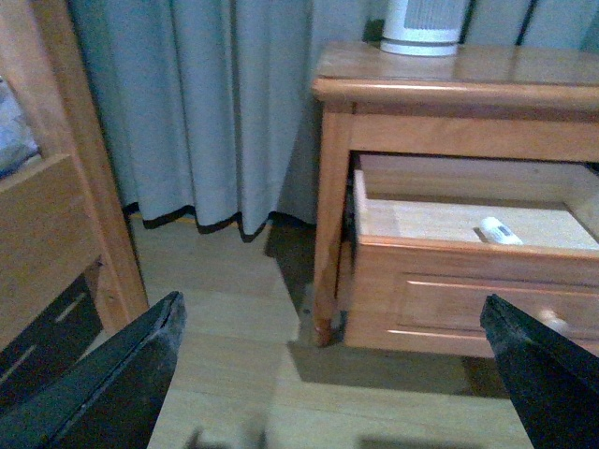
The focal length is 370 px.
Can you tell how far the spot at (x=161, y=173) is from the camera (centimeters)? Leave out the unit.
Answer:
95.2
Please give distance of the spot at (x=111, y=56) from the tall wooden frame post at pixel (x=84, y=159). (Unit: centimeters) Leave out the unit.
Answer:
42.3
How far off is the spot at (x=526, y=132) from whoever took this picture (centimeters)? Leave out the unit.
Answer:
46.2
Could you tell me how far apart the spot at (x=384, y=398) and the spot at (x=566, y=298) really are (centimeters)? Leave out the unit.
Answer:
37.2
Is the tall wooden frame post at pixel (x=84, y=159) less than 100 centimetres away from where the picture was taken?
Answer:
Yep
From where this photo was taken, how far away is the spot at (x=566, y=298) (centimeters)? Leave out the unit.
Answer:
35.6
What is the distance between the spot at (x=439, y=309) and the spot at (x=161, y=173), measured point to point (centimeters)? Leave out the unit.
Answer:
78.9
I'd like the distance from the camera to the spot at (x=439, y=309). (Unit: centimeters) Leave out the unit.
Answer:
38.1
